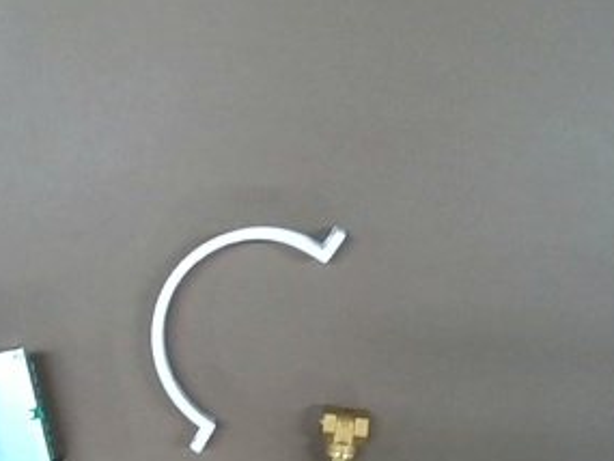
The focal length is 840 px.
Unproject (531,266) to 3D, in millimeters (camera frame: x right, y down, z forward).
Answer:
(167, 29, 654)

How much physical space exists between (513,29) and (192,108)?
242 millimetres

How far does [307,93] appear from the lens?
0.64m

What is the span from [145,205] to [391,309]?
0.20m

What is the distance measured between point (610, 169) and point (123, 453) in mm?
428

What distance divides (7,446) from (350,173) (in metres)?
0.33

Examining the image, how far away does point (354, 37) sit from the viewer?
2.100ft

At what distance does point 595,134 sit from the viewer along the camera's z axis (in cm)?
65.6

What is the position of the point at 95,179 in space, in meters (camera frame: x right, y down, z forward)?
(-0.161, -0.038, 0.626)

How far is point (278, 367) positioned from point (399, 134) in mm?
197

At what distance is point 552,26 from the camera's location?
65.2 centimetres

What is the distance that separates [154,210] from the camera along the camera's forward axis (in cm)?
63.0

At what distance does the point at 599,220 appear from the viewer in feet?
2.16

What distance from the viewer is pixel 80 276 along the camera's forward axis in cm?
62.7

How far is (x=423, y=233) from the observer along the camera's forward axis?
0.65m

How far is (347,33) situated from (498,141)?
0.14 m

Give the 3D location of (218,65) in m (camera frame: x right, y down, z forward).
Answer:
(-0.067, -0.121, 0.633)

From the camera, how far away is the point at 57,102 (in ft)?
2.04
